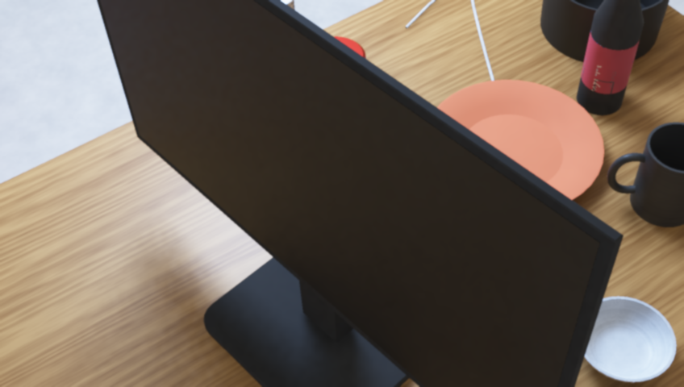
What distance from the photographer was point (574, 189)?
1160mm

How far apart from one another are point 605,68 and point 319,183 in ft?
1.755

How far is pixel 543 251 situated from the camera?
2.030ft

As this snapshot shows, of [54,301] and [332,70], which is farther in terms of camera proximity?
[54,301]

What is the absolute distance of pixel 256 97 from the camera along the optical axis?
814 millimetres

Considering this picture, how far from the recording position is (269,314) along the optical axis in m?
1.074

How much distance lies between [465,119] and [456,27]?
0.190 m

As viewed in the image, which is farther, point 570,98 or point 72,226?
point 570,98

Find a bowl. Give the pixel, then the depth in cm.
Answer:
(630, 341), 104.3 cm

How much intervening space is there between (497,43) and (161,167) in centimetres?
50.0

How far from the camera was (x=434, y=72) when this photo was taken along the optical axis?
1.322 m

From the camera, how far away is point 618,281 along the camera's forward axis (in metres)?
1.096

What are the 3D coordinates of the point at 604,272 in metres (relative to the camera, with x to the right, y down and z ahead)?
(0.160, 0.048, 0.583)

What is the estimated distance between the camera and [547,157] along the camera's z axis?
1.213 meters

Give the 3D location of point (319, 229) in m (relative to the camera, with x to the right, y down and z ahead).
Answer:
(-0.021, 0.033, 0.876)

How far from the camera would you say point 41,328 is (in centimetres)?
108.4

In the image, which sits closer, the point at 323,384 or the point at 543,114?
the point at 323,384

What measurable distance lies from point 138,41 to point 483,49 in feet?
1.852
